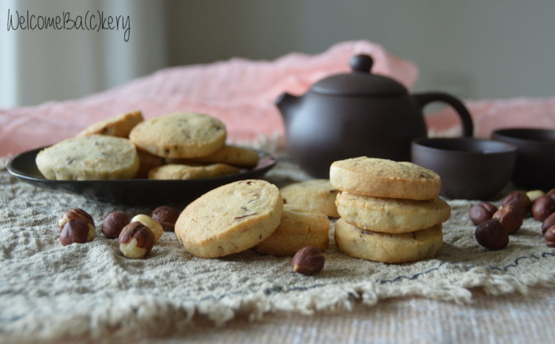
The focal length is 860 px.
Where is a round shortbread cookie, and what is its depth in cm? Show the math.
Pixel: (390, 212)
Edge pixels: (337, 210), (449, 215)
Apparent span = sqrt((449 - 337)**2 + (215 - 210)**2) = 112 px
True span ~ 5.6 cm
Depth = focal length * true span / apparent span = 860 * 5.6 / 112 = 43.0 cm
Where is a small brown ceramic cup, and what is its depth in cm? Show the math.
Pixel: (466, 165)
Edge pixels: (412, 154), (512, 173)
Apparent span = sqrt((512 - 412)**2 + (173 - 154)**2) = 102 px
True span ~ 6.3 cm
Depth = focal length * true span / apparent span = 860 * 6.3 / 102 = 53.1 cm
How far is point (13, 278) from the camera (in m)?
0.39
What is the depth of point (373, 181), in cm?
42.5
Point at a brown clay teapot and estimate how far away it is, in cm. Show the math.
Pixel: (356, 118)
Edge pixels: (286, 127), (463, 105)
Apparent span = sqrt((463 - 286)**2 + (127 - 105)**2) = 178 px
True span ~ 11.9 cm
Depth = focal length * true span / apparent span = 860 * 11.9 / 178 = 57.5 cm
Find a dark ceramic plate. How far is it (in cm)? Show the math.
Pixel: (133, 187)
Edge pixels: (7, 168), (273, 166)
Apparent span = sqrt((273 - 7)**2 + (168 - 166)**2) = 266 px
True span ~ 15.3 cm
Depth = focal length * true span / apparent span = 860 * 15.3 / 266 = 49.5 cm
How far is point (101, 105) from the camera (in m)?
0.72
